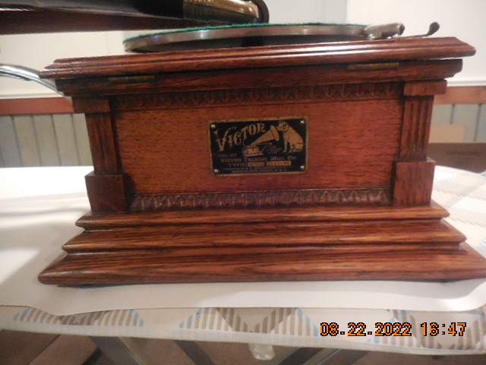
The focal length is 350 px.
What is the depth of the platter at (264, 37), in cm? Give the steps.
Edges: (122, 42), (405, 27)
Physical span ~ 37.9 cm
Span in the image = sqrt((405 - 122)**2 + (42 - 27)**2) = 283 px
Distance from the camera = focal length * physical span / span in the image = 350 * 37.9 / 283 = 46.9 cm
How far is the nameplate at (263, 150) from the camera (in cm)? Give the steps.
Edges: (209, 149), (307, 144)
Physical span ~ 9.5 cm
Span in the image = sqrt((307 - 209)**2 + (149 - 144)**2) = 98 px
Distance from the camera = focal length * physical span / span in the image = 350 * 9.5 / 98 = 33.9 cm
